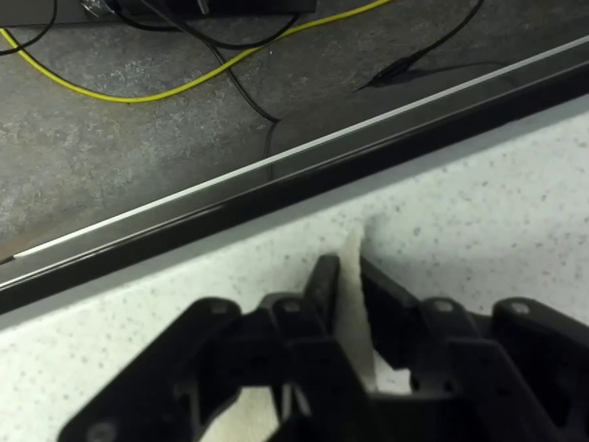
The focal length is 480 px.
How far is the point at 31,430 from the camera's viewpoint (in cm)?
17.5

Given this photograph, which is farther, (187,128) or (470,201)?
(187,128)

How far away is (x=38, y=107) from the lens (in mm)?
1002

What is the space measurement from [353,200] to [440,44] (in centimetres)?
103.3

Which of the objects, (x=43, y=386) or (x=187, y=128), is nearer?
(x=43, y=386)

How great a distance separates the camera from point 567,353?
0.368 ft

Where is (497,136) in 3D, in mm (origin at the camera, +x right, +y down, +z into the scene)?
(72, -30, 180)

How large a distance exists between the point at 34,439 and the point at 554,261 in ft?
0.669

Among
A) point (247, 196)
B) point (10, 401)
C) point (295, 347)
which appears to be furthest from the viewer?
point (247, 196)

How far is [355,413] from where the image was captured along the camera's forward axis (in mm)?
83

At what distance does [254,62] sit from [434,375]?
3.343 ft

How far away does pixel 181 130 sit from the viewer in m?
1.044

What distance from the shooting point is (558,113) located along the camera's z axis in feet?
0.595

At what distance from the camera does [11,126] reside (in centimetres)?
100.4

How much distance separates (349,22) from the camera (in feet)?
3.458

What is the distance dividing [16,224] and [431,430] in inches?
45.65

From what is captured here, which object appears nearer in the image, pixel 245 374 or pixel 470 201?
pixel 245 374

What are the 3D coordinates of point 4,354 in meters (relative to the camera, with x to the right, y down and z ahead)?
(-0.106, 0.049, 0.168)

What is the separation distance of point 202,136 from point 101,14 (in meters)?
0.315

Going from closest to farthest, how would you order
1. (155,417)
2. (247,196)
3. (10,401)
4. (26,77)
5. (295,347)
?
1. (155,417)
2. (295,347)
3. (10,401)
4. (247,196)
5. (26,77)

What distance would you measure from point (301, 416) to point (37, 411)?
13.3cm

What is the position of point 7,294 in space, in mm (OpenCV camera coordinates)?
(-142, 36, 227)

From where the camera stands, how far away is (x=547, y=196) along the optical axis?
0.178 meters
